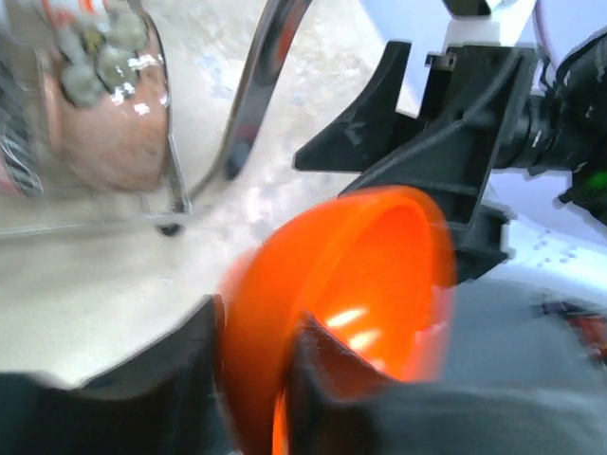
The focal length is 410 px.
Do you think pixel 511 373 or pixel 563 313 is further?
pixel 563 313

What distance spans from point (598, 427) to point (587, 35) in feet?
2.228

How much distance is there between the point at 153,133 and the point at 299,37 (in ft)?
1.290

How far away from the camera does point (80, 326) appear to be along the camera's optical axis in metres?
0.321

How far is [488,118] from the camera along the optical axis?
224 mm

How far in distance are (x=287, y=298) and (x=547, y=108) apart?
25.7 centimetres

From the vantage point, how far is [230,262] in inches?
16.48

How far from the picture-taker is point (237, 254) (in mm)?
426

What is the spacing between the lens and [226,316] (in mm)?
122

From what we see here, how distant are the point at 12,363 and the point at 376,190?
291mm

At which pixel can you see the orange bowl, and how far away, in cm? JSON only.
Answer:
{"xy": [353, 275], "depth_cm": 16.9}

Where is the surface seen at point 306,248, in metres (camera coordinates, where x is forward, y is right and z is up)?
(0.119, 0.001, -0.006)

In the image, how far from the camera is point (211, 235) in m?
0.413

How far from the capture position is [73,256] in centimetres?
33.0

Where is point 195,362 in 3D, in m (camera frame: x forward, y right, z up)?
(0.094, -0.026, -0.032)

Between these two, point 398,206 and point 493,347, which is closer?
point 398,206

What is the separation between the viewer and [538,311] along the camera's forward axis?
0.752 m

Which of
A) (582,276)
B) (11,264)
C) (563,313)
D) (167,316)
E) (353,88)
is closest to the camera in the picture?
(11,264)
